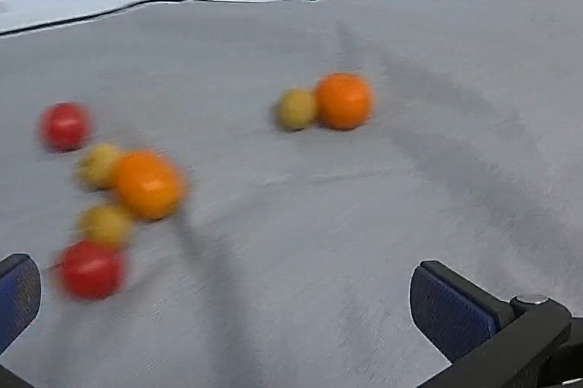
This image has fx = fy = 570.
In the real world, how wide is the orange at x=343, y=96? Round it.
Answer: 0.04 m
